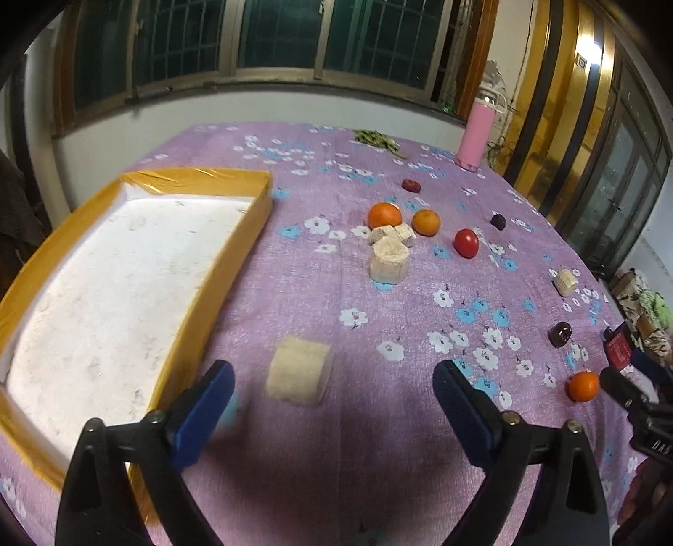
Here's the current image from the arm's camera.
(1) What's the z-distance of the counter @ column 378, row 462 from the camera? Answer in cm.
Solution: Maybe 11.6 centimetres.
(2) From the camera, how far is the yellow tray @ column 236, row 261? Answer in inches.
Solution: The camera is 6.9 inches from the yellow tray @ column 236, row 261.
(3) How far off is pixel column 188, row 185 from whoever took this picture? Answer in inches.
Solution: Around 10.0 inches.
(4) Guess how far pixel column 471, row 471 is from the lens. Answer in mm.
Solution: 111 millimetres.
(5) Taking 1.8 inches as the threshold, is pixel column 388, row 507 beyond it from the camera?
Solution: yes
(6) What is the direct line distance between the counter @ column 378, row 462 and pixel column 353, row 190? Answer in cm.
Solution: Roughly 30.4 centimetres in a straight line.
